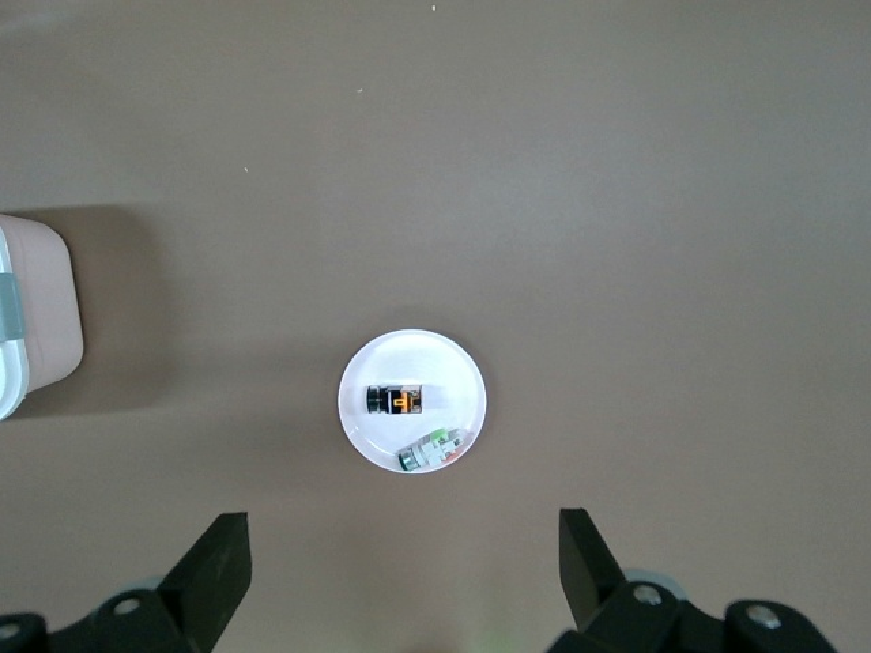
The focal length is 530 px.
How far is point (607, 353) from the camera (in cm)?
67.0
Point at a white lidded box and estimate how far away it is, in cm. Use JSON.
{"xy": [36, 313], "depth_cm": 54.7}
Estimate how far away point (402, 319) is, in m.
0.663
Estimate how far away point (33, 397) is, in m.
0.667
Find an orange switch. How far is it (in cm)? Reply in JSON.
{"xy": [396, 399], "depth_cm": 64.8}
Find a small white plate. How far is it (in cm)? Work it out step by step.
Position in the image: (362, 422)
Endpoints: (338, 402), (486, 402)
Size in the image = 486 - 338 = 148 px
True size ~ 18.6 cm
Depth = focal length * true size / size in the image = 530 * 18.6 / 148 = 66.6 cm
